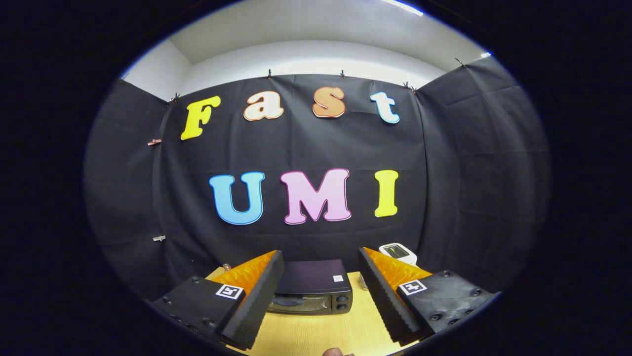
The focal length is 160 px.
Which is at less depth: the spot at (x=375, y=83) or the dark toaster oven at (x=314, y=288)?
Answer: The dark toaster oven at (x=314, y=288).
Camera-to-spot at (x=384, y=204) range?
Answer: 91 cm.
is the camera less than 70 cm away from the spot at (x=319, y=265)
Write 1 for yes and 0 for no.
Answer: 1
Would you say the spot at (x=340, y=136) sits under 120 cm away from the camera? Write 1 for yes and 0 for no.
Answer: 1
